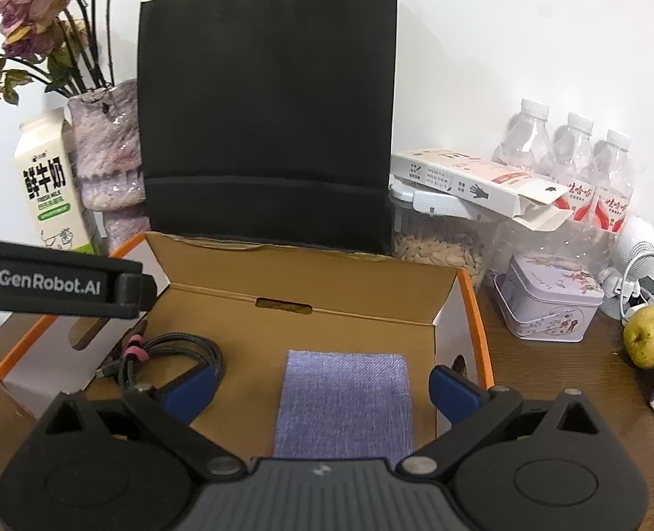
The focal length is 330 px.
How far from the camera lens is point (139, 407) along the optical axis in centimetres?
7.1

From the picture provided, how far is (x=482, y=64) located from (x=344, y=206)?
23.4 cm

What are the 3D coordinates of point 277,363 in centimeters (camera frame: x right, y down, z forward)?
(-4.2, 8.3, 27.1)

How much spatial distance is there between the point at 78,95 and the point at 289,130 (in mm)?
253

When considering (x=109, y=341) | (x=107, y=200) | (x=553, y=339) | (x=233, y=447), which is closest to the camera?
(x=233, y=447)

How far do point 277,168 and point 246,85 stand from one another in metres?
0.081

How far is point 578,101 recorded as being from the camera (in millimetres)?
276

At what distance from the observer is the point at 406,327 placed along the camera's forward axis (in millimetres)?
308

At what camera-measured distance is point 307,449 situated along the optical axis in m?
0.198

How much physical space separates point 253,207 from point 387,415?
0.712 feet

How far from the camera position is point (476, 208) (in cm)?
26.4

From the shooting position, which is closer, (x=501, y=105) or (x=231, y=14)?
(x=231, y=14)

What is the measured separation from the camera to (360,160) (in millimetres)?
264

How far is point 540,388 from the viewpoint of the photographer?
0.241 meters

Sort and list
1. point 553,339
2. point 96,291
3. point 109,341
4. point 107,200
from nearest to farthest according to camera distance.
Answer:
point 96,291 < point 109,341 < point 553,339 < point 107,200

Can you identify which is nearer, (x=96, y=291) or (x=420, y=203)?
(x=96, y=291)

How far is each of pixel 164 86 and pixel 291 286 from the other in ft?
0.782

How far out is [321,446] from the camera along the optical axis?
0.653 ft

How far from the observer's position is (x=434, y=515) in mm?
40

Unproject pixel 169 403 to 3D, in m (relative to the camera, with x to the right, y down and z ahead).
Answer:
(-0.049, 0.042, 0.088)

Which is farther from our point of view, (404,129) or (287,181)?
(404,129)

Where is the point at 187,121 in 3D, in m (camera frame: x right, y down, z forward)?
(-0.130, -0.139, 0.277)

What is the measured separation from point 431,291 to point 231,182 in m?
0.212
